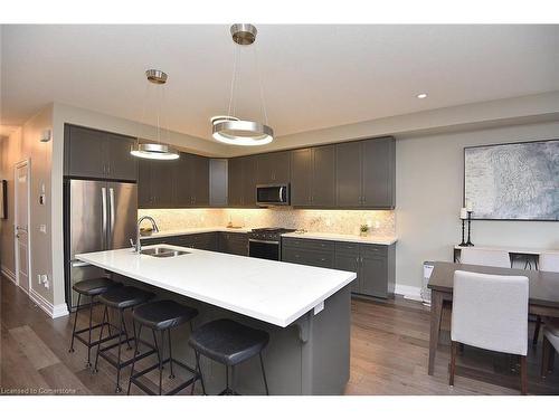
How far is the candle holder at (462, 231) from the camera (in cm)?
366.6
